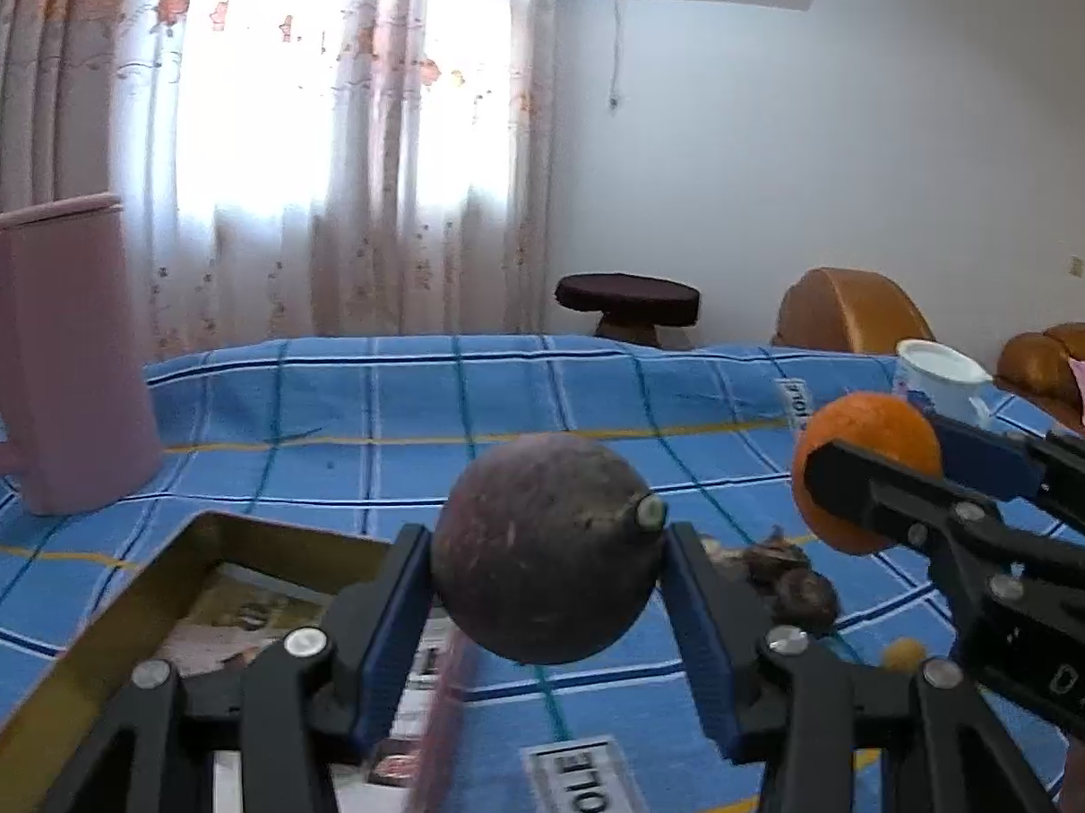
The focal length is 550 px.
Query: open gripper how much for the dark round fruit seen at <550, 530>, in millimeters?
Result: 44 mm
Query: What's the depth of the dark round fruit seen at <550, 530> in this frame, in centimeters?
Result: 10 cm
